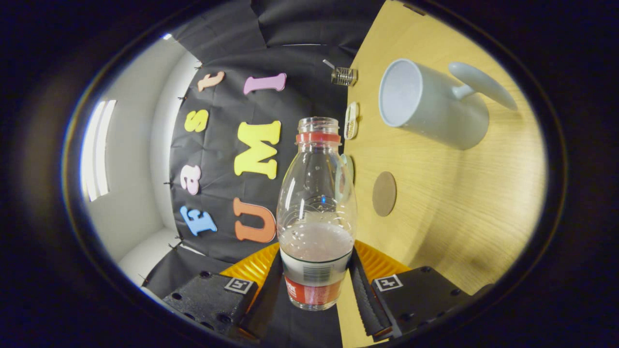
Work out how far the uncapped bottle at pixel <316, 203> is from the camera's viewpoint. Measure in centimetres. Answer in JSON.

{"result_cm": 9.9}

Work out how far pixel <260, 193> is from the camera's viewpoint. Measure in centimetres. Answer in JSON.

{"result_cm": 88.5}

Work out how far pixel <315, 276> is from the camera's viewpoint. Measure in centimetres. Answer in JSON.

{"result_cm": 9.8}

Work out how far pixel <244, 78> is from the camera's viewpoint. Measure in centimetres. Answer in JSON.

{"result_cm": 80.6}

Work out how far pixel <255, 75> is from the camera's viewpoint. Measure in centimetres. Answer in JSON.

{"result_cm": 79.8}

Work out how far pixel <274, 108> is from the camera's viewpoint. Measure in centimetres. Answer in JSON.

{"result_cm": 82.0}

